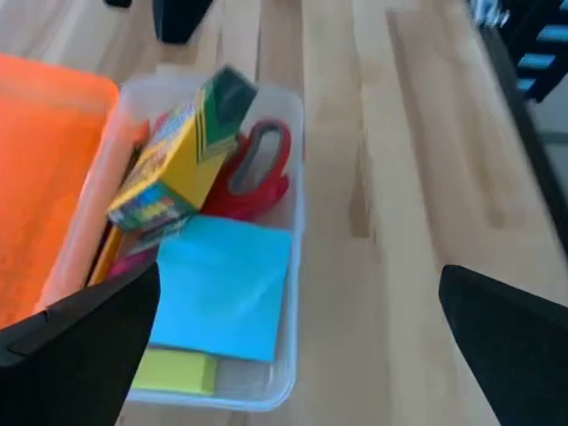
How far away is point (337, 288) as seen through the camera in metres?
0.25

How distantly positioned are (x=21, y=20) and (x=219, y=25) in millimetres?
192

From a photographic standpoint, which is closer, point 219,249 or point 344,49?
point 219,249

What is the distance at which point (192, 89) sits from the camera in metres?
0.29

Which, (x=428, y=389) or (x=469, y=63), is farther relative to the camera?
(x=469, y=63)

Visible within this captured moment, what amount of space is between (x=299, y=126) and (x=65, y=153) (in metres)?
0.18

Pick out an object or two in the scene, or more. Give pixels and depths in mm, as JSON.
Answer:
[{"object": "red-handled scissors", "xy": [257, 166], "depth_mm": 260}, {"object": "light-blue notepad", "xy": [224, 284], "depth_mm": 221}]

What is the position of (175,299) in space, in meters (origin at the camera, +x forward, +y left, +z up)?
(0.215, 0.061, -0.049)

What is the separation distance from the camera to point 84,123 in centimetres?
30.0

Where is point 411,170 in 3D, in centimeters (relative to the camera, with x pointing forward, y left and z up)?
(30.5, -10.0, 3.3)

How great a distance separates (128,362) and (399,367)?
0.18m

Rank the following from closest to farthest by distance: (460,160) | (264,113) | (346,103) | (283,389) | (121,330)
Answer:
(121,330) < (283,389) < (264,113) < (460,160) < (346,103)

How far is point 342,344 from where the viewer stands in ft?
0.76

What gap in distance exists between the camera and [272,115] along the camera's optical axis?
0.28m

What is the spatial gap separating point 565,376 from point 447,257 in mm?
209

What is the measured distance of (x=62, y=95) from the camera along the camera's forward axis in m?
0.29

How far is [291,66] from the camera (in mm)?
359

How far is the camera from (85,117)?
302 mm
